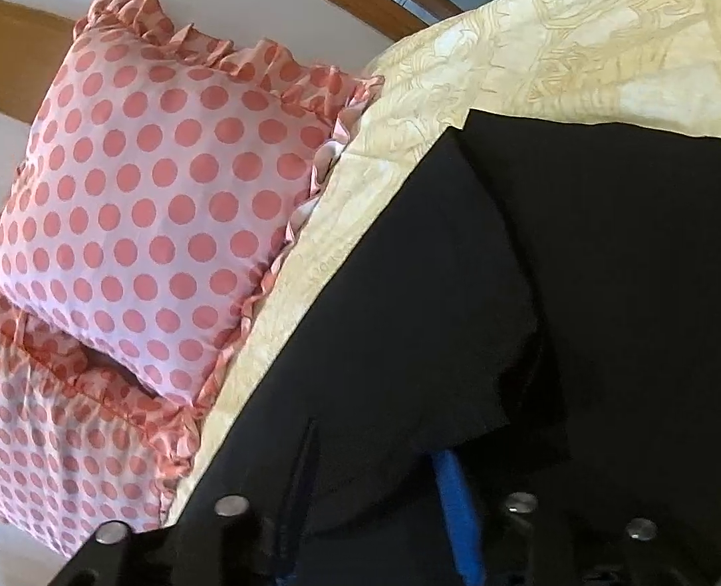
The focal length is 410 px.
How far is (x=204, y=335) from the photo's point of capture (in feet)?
1.367

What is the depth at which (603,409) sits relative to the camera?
3.51 inches

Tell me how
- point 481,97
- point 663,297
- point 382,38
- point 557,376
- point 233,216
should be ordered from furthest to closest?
point 382,38, point 233,216, point 481,97, point 557,376, point 663,297

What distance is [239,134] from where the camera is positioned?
0.363 metres

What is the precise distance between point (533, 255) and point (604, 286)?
0.100 feet

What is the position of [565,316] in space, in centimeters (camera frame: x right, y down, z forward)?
(6.0, 0.6, 10.9)

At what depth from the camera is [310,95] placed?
0.413 metres

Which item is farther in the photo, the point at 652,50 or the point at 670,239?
the point at 652,50

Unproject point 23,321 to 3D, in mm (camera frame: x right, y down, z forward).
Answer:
(-484, 30, 441)

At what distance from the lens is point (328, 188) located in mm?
368

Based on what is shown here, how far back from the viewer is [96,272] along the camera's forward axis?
372 mm

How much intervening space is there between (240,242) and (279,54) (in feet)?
0.737

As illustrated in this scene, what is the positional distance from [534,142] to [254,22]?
0.529 meters

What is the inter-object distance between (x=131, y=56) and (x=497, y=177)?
16.25 inches

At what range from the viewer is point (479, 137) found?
173 millimetres

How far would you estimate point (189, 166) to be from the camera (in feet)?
1.175

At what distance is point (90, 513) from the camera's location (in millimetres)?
464

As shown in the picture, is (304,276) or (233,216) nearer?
(304,276)

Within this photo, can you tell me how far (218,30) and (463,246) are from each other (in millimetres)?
540

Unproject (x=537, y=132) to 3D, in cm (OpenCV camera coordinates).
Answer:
(6.9, -6.5, 14.3)

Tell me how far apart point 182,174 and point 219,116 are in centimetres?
6.7

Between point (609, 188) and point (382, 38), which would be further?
point (382, 38)

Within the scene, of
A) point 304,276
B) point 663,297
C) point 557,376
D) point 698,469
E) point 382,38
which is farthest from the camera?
point 382,38
